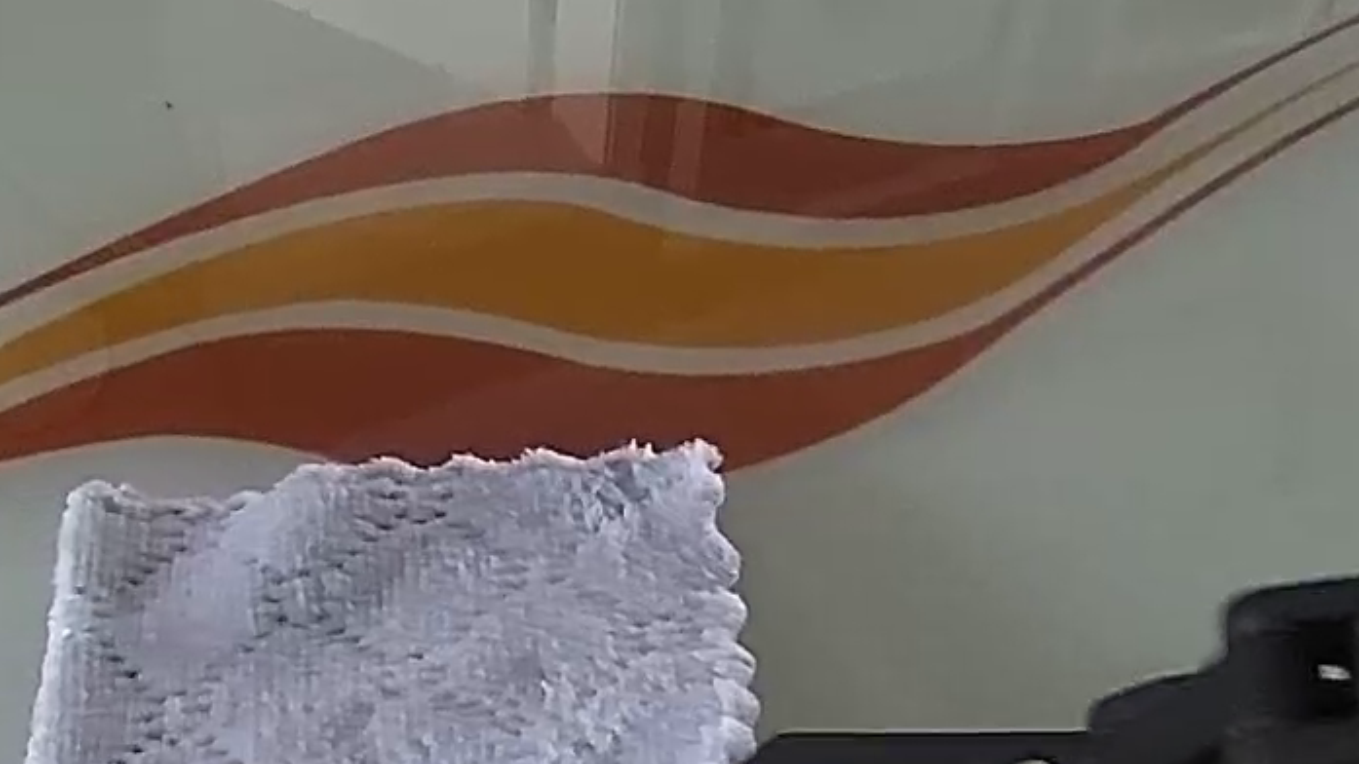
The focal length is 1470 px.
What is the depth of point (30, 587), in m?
0.247
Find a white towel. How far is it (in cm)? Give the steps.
Position in the image: (348, 725)
Endpoints: (29, 761), (751, 722)
Apparent span = √((751 - 29)² + (761 - 722)²) = 723 px
Real span ≈ 11.8 cm
Distance from the camera = focal length · real span / apparent span = 1470 · 11.8 / 723 = 24.0 cm
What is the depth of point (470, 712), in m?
0.232
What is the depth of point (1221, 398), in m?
0.310
